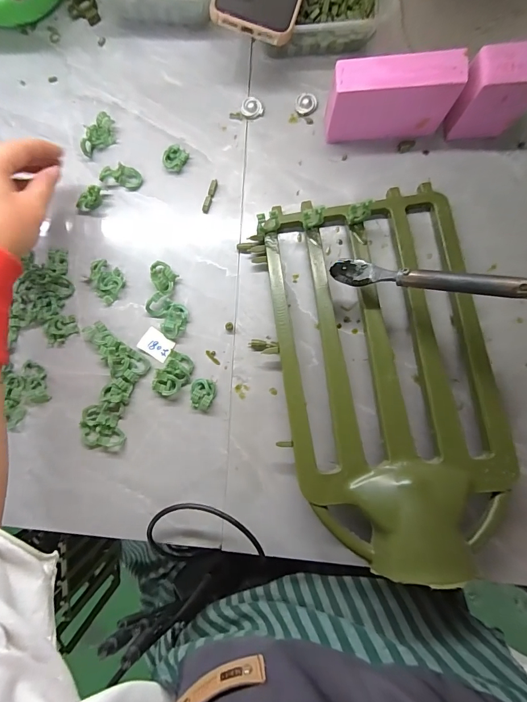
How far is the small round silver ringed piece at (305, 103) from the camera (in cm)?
38.5
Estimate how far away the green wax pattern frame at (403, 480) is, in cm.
32.0
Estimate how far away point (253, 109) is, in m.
0.387
